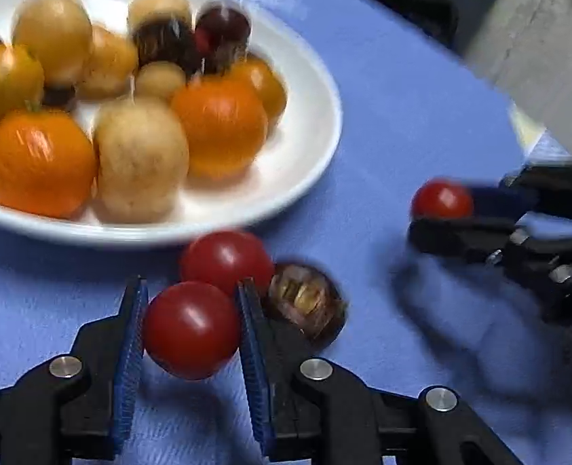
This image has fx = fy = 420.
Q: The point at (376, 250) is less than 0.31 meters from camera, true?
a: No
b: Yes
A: b
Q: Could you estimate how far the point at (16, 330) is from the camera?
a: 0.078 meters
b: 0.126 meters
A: b
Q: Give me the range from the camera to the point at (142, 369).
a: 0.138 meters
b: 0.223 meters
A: a
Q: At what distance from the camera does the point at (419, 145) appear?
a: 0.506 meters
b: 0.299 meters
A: b
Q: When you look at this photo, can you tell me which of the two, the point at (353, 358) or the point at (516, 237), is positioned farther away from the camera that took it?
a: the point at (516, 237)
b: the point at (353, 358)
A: b
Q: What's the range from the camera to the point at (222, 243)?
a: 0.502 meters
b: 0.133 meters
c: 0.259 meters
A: b
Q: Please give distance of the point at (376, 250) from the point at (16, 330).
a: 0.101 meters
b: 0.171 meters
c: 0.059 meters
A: b
